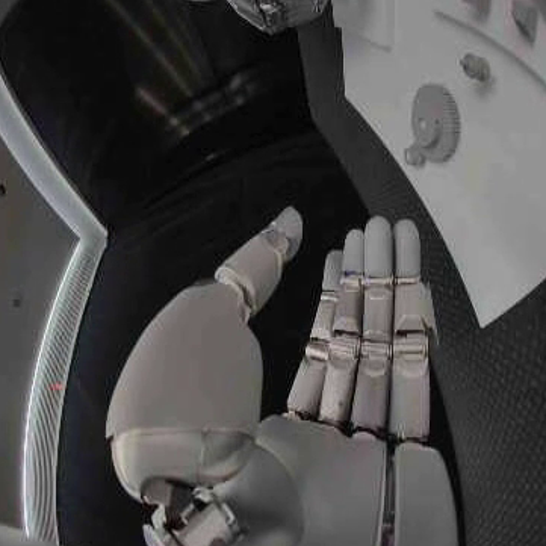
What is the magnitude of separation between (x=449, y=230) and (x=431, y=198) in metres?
0.036

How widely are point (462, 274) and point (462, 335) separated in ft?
0.196

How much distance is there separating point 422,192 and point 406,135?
5.7 cm

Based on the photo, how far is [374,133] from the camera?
0.879 feet

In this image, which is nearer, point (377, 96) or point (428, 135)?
point (428, 135)

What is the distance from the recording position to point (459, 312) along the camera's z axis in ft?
0.561

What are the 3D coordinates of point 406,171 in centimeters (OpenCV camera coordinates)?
(16.5, -10.6, 21.8)

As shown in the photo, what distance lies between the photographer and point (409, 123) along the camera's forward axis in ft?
0.586

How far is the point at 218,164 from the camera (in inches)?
49.72

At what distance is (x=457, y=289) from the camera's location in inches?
6.66

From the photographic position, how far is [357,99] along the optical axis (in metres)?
0.279

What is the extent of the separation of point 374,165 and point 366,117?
6.5 cm

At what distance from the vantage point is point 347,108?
0.333m

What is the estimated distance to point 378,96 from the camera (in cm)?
21.7

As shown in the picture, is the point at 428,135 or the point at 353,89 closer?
the point at 428,135

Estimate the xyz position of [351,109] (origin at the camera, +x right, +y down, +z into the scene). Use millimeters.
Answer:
(137, -237, 315)

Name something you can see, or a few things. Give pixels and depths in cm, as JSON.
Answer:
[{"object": "gear", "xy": [431, 121], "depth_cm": 13.1}]
